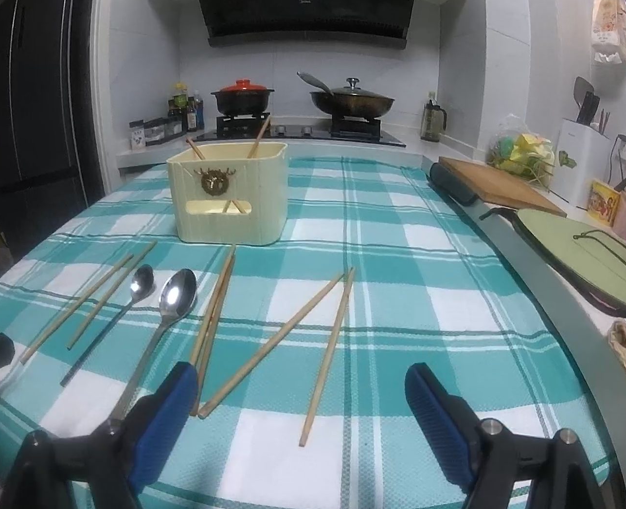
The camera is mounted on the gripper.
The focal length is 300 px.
From the holder at <230, 203> to the red-lidded pot at <242, 93> it is 81.2 centimeters.
As far as I can tell, the holder at <230, 203> is 38.7 centimeters from the camera.
The real-world distance between point <402, 413> and the wok at <352, 100> is approximately 99.1 centimeters.
From the lens, the wok at <352, 100> is about 93.8 centimeters away.
As far as I can tell, point <363, 92> is 98.3 centimeters from the camera.
In terms of distance to the camera, between the red-lidded pot at <242, 93> and point <162, 222> the larger belongs to the red-lidded pot at <242, 93>.
Between the wooden cutting board at <495, 183> and point <402, 413>, the one more in the foreground is point <402, 413>.
